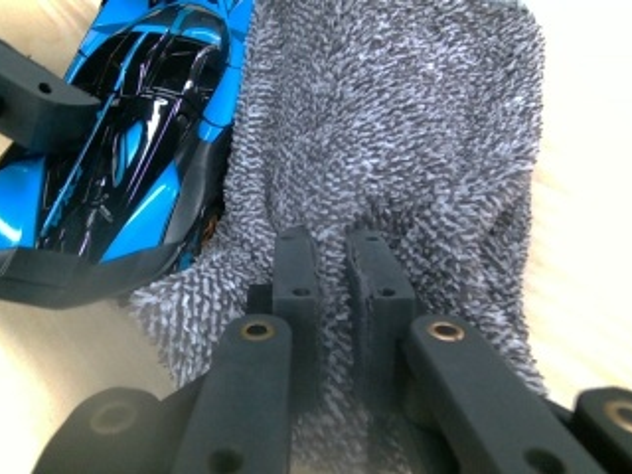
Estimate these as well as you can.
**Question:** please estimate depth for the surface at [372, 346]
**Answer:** approximately 0.072 m

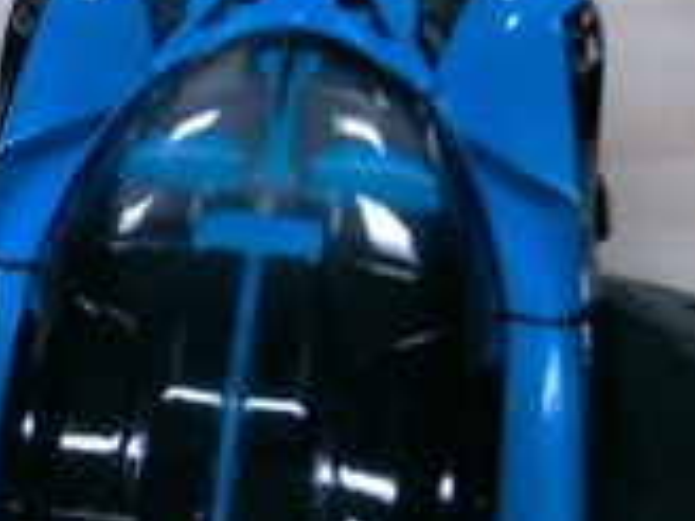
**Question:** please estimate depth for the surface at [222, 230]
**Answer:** approximately 0.082 m

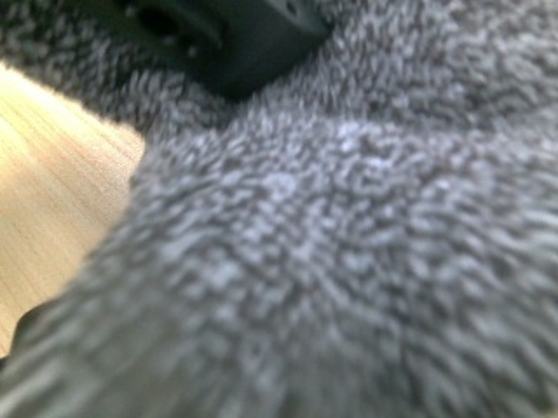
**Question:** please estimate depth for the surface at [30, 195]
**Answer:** approximately 0.123 m

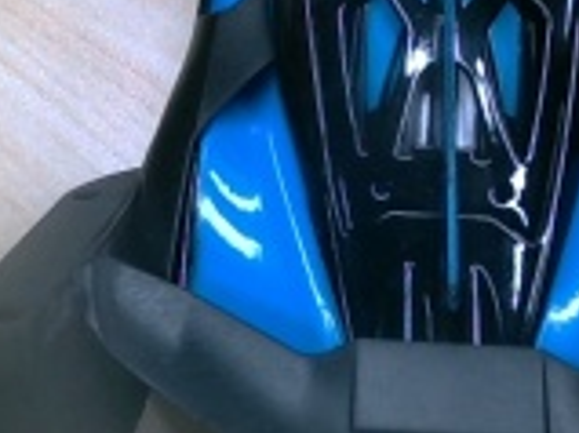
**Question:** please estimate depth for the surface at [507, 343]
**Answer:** approximately 0.066 m

